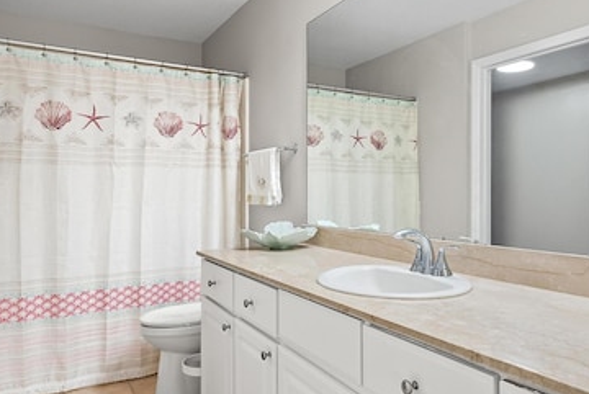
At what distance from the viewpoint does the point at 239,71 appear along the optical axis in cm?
331

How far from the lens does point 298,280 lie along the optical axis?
149cm

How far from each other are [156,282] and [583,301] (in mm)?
2372

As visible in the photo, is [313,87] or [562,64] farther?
[313,87]

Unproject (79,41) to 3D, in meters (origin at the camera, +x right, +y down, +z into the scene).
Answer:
(-1.49, -1.09, 3.64)

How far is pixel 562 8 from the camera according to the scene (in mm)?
1265

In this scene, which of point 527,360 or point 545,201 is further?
point 545,201

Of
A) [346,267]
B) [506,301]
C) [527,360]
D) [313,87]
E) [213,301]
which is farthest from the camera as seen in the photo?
[313,87]

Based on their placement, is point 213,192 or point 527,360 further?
point 213,192

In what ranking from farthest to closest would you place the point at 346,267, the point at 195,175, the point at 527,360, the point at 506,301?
the point at 195,175, the point at 346,267, the point at 506,301, the point at 527,360

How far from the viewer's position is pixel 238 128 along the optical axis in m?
3.15

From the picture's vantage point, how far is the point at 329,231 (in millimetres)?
2368

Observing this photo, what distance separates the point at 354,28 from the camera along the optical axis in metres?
2.15

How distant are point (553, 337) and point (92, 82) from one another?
8.72ft

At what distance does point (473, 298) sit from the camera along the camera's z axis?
120 centimetres

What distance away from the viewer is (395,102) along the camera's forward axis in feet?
6.41

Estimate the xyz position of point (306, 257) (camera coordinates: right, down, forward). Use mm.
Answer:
(58, 251, 2065)

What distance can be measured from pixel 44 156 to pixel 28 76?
0.42 metres

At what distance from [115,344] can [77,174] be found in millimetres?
965

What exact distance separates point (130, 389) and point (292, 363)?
1.71 m

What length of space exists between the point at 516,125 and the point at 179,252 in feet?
7.09

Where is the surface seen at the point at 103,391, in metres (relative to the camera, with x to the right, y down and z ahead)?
(-1.01, 1.04, 2.75)

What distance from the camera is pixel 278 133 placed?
9.21ft
